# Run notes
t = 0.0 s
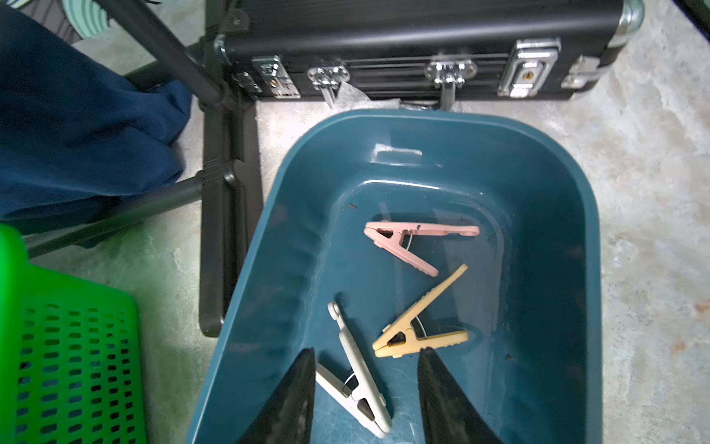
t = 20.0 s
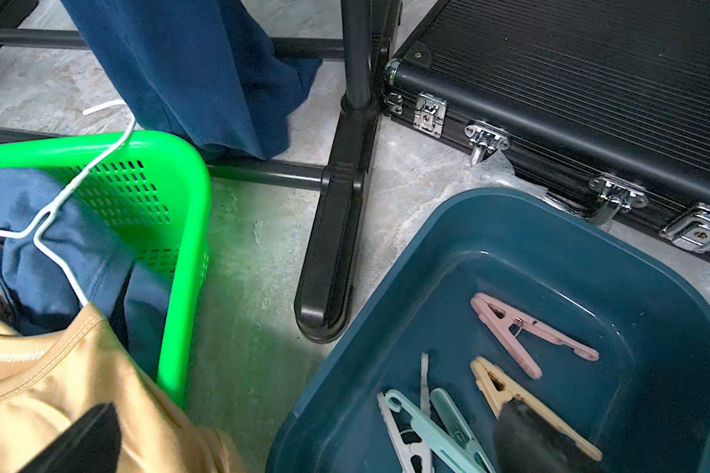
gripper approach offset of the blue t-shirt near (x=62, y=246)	0.16 m
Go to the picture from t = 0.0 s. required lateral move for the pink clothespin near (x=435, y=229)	Right
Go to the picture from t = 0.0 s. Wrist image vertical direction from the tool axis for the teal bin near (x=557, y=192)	Up
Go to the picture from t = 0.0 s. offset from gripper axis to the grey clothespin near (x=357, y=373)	0.00 m to the left / 0.07 m down
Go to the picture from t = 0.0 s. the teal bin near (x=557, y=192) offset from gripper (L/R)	0.10 m to the right
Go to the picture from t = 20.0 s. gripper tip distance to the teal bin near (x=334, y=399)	0.17 m
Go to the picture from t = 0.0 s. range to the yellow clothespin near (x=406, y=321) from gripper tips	0.08 m
